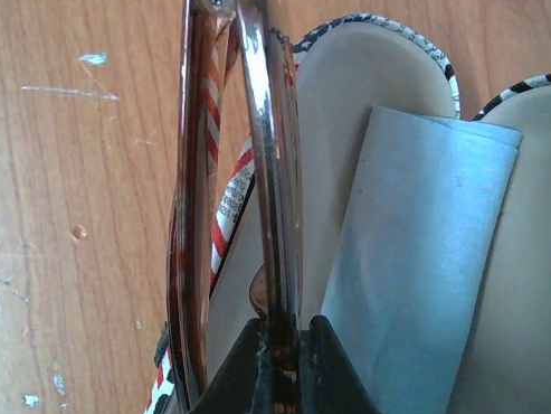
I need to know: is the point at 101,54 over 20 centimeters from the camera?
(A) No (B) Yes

A

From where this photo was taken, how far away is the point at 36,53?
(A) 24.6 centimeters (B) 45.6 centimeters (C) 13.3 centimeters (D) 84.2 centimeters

C

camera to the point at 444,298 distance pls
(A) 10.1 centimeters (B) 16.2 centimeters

A

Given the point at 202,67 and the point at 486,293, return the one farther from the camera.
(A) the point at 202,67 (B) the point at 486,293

B

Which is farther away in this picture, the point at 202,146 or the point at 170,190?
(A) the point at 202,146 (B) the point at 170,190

B

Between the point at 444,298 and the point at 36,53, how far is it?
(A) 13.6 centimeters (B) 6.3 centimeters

A

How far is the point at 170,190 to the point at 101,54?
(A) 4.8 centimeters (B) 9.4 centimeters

A

